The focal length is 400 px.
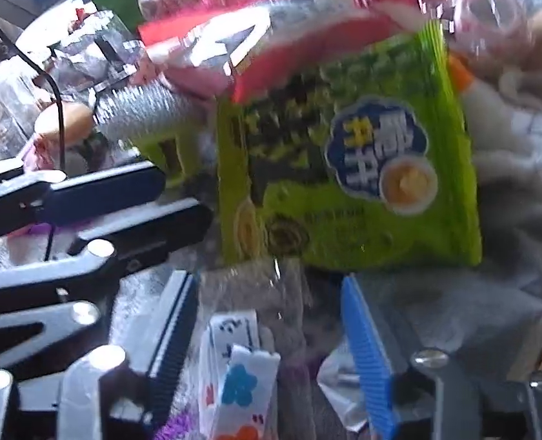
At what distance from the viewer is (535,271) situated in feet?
0.397

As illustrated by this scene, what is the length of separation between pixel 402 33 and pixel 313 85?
7.2 cm

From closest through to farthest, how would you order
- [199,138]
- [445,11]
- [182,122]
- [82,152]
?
[445,11], [182,122], [199,138], [82,152]

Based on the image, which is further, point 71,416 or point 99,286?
point 99,286

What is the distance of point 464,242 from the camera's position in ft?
0.449

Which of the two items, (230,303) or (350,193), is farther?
(230,303)

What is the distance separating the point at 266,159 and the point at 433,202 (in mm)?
79

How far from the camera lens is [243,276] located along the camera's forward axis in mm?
187

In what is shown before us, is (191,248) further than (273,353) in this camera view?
Yes

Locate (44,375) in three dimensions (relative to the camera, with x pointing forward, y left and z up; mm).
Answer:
(77, 53, -38)

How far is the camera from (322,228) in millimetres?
165

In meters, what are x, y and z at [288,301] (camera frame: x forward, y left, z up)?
(0.170, -0.008, -0.036)

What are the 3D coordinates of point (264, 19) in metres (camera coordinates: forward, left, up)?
(0.163, 0.003, 0.090)

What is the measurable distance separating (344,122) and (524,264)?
94 millimetres

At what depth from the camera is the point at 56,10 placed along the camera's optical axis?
1.208 meters

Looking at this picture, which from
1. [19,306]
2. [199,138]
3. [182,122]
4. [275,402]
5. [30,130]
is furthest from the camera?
[30,130]

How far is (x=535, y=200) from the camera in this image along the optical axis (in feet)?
0.444

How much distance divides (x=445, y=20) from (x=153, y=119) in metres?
0.171

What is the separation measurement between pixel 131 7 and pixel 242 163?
34.0 centimetres

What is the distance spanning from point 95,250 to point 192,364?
94mm

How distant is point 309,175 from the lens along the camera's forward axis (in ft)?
0.548

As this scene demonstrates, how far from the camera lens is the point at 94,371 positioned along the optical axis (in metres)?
0.070

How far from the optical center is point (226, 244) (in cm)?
19.5
